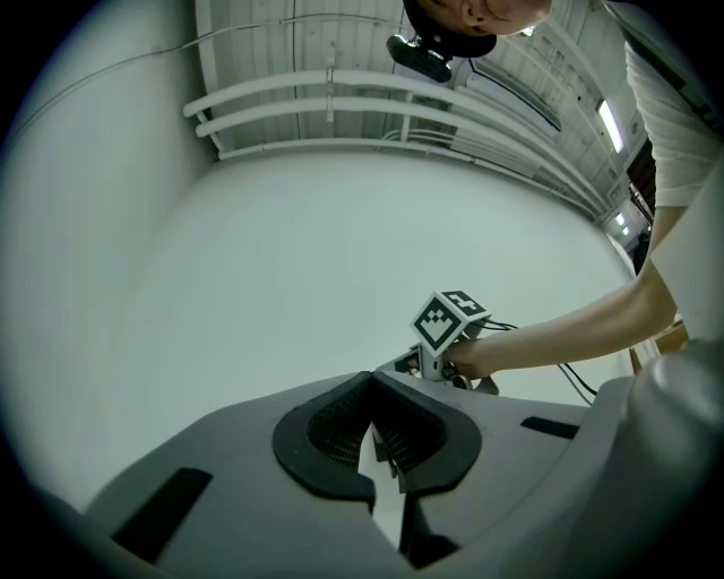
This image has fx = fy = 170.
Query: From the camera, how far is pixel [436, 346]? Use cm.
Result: roughly 20.7 cm
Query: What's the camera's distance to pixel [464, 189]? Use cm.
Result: roughly 100.9 cm
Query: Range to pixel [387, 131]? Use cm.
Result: roughly 115.1 cm
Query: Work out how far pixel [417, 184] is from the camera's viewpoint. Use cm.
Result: roughly 95.7 cm
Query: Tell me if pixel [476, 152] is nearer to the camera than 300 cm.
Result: yes
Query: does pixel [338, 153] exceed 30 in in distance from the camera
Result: yes
